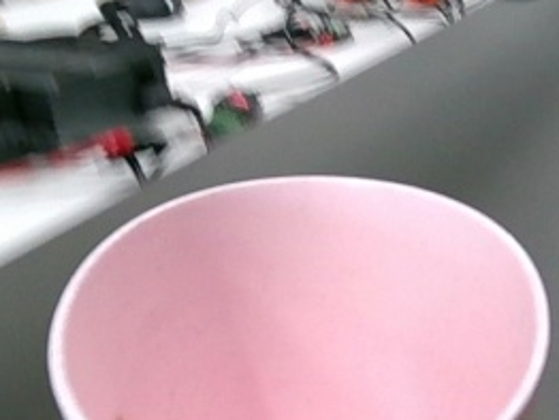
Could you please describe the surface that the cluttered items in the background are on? A white surface
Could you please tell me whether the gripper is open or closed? I can't tell, because no gripper fingers are clearly visible in the photo.
In this picture, how far from the camera is the cup at (308, 382) (cm)? Digits only. 15.8
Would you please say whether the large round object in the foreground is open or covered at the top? Open at the top
